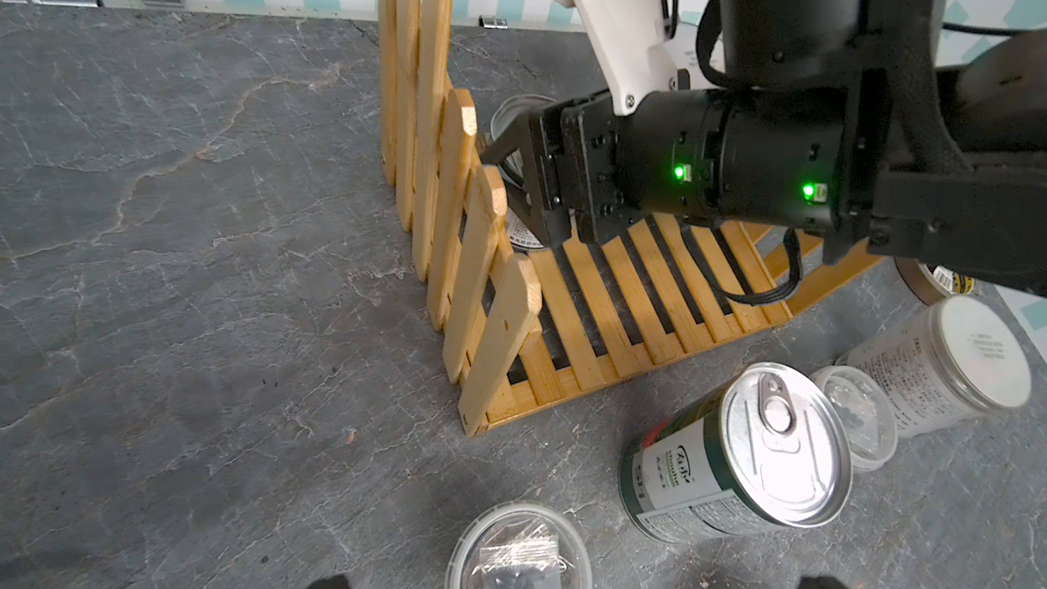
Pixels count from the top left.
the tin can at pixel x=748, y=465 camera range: 8.5 inches
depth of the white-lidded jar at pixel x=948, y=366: 12.9 inches
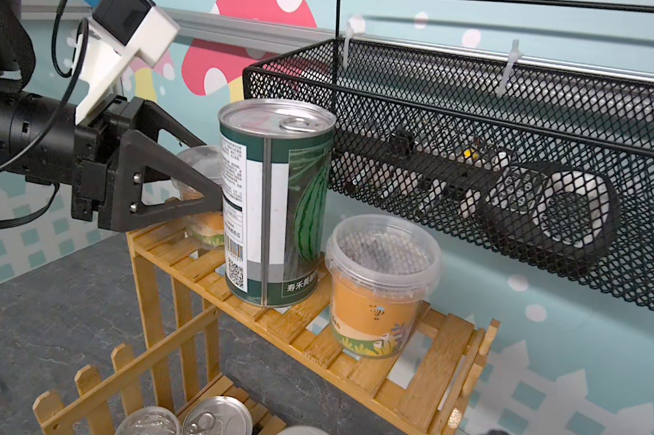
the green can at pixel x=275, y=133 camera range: 8.7 inches
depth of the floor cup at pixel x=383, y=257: 9.2 inches
